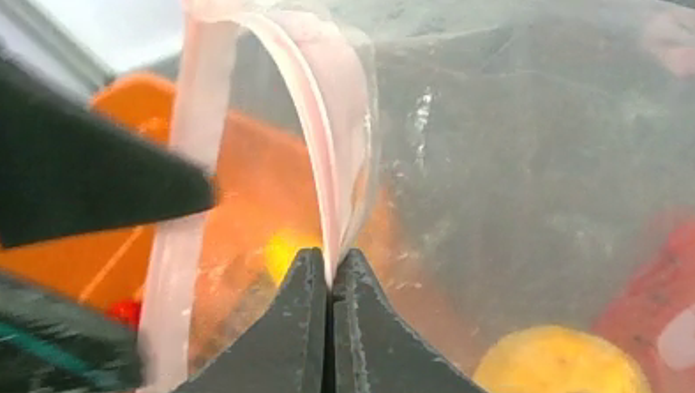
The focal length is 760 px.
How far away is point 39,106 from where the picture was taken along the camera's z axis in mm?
230

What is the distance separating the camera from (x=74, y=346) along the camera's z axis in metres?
0.153

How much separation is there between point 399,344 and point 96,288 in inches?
22.72

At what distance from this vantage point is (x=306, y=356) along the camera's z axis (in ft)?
0.303

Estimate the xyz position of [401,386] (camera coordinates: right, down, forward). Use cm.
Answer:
(0.6, 2.0, 8.2)

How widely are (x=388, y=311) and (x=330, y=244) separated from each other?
0.071 ft

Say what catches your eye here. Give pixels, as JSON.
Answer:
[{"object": "zipper", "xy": [201, 106]}]

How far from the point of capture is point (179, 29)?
0.965 m

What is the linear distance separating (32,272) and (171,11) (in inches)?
17.63

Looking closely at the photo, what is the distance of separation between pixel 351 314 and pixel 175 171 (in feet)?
0.450

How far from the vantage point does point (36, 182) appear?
0.239 metres

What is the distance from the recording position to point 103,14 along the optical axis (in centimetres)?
97.9

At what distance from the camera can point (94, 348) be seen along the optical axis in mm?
154

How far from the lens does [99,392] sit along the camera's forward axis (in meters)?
0.159

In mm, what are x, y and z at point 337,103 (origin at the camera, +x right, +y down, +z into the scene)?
(-2, -16, 133)
